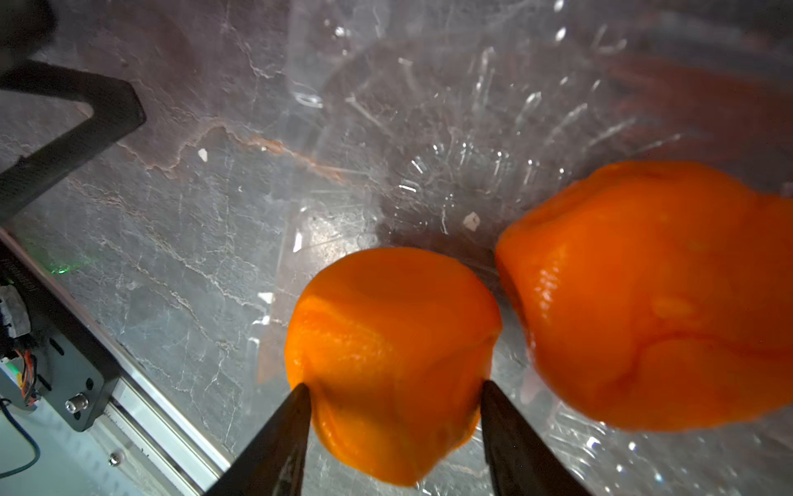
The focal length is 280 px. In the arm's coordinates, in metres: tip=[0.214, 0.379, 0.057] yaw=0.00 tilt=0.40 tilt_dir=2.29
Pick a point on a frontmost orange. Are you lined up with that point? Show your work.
Frontmost orange: at (367, 374)
Spot straight below the gripper: (393, 402)
Error right in the picture ≈ -0.004 m
Error up in the picture ≈ 0.020 m
Picture right, in the arm's axes = (cos(yaw), sin(yaw)) = (cos(0.00), sin(0.00)) = (1.000, 0.000)
Picture up, in the arm's axes = (-sin(yaw), cos(yaw)) = (0.000, 1.000)
Move = error right * picture right + error up * picture up = -0.004 * (1.000, 0.000) + 0.020 * (0.000, 1.000) = (-0.004, 0.020) m
Target = tip + move = (0.214, 0.379) + (-0.004, 0.020) = (0.210, 0.399) m
Distance to move = sqrt((-0.004)^2 + 0.020^2) = 0.02040 m
Lined up (within 0.02 m)? 0.02040 >= 0.02, so no
